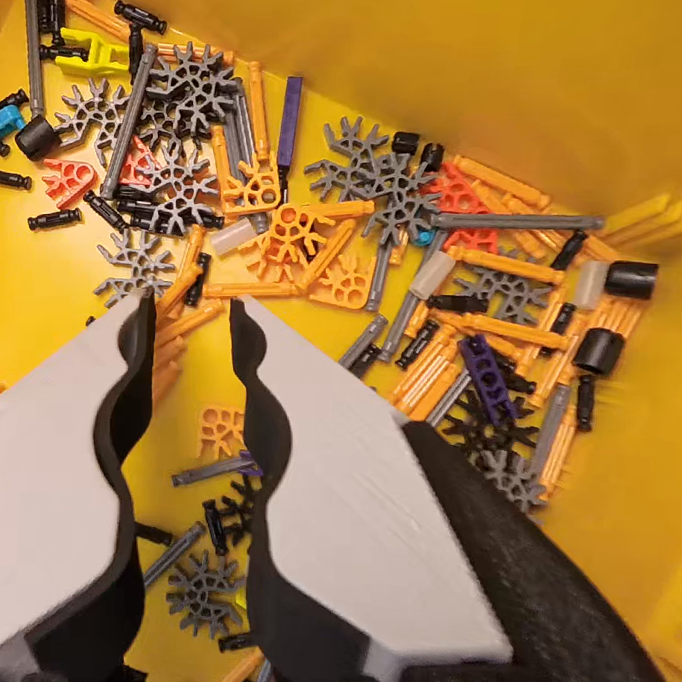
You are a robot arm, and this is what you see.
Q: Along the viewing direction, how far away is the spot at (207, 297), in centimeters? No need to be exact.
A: 16 centimeters.
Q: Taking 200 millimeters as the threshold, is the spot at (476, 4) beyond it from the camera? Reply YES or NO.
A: NO.
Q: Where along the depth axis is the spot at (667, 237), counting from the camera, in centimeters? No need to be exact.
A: 16 centimeters.
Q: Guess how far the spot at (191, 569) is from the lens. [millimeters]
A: The camera is 154 millimeters from the spot at (191, 569).
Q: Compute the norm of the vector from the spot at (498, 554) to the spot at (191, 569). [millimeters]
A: Straight line: 102 millimeters.
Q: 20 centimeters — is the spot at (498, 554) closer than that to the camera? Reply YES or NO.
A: YES.
